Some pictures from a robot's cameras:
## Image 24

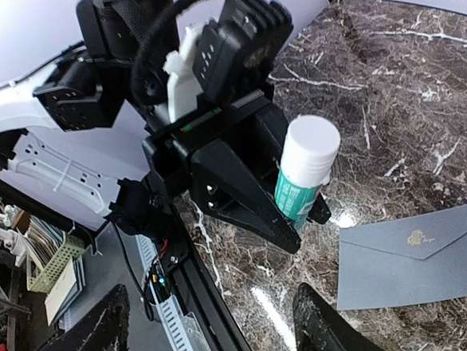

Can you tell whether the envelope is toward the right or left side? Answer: right
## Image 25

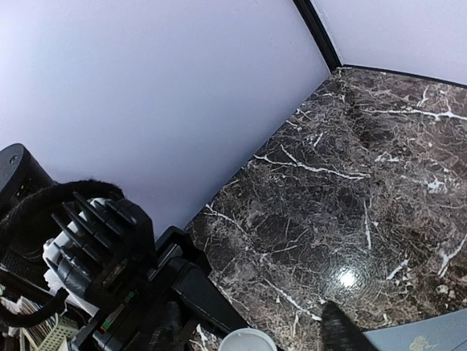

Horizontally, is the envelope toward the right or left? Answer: right
